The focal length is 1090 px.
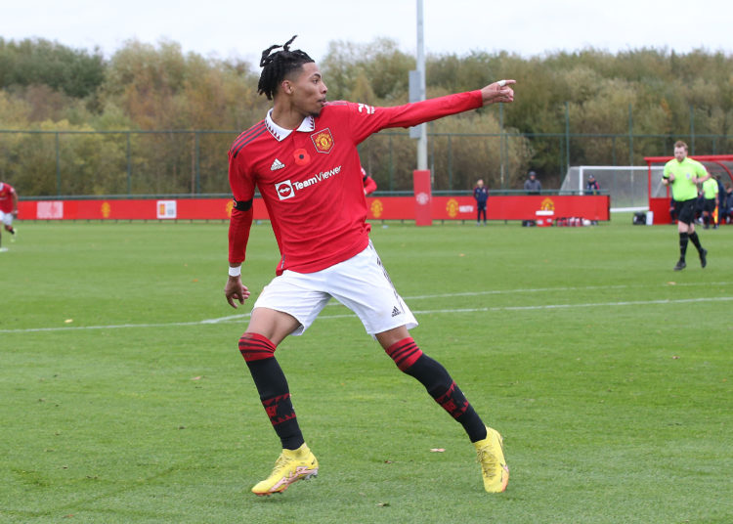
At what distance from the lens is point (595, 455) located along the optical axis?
5688 millimetres

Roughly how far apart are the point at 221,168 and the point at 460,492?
2150 inches

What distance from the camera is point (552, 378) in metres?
8.05

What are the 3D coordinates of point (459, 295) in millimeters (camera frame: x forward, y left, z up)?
(14430, -1235, -446)

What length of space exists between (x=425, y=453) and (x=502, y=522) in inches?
50.9

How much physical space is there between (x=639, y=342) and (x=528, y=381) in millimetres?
2287

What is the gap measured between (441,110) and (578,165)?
63171mm

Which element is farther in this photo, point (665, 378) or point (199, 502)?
point (665, 378)

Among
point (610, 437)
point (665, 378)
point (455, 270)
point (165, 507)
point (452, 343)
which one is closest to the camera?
point (165, 507)

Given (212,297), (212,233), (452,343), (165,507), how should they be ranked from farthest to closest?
(212,233) > (212,297) > (452,343) > (165,507)

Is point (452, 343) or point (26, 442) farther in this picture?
point (452, 343)

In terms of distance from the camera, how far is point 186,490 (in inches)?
203

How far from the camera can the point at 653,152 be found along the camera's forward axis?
69062 mm

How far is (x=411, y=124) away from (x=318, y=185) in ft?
1.79

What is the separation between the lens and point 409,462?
5625mm

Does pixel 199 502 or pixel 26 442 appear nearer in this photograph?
pixel 199 502

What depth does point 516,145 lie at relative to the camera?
64.9 meters

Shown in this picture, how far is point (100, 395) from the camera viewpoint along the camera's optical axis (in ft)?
25.0

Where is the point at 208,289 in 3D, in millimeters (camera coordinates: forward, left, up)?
(15781, 2284, -403)

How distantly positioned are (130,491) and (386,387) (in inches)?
117

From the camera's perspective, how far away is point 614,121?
74.6 meters

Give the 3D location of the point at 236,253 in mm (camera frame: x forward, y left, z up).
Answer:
(5754, 688, 44)

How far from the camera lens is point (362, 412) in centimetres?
695
